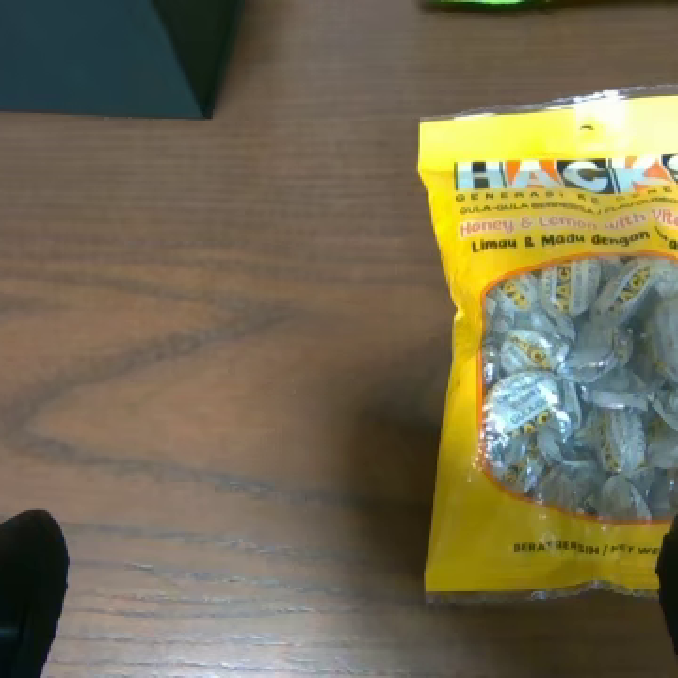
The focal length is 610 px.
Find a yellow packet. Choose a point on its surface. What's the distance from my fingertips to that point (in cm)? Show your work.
Where the fingertips would meet: at (358, 561), depth ≈ 9.5 cm
Yellow packet: at (614, 430), depth ≈ 17.6 cm
Ahead = object depth − fingertip depth = 17.6 − 9.5 = 8.1 cm
Right of the fingertips ≈ 7.4 cm
Down from the fingertips ≈ -0.8 cm
Total distance = √(ahead² + right² + down²) = √(8.1² + 7.4² + (-0.8)²) = 11.0 cm
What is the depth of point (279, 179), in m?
0.25
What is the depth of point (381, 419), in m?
0.21
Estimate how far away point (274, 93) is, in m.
0.27
